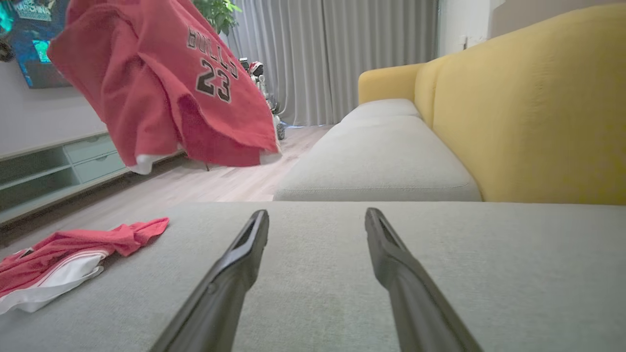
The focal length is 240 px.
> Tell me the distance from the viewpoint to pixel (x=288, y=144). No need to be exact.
Roughly 9 ft
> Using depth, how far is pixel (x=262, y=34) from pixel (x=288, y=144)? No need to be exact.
Roughly 6 ft
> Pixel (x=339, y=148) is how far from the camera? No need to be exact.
Roughly 3 ft
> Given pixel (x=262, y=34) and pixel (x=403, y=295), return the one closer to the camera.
Pixel (x=403, y=295)
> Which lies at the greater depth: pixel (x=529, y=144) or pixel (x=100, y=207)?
Pixel (x=100, y=207)
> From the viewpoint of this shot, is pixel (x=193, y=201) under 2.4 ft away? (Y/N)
N
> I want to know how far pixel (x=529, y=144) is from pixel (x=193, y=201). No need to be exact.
Roughly 5 ft
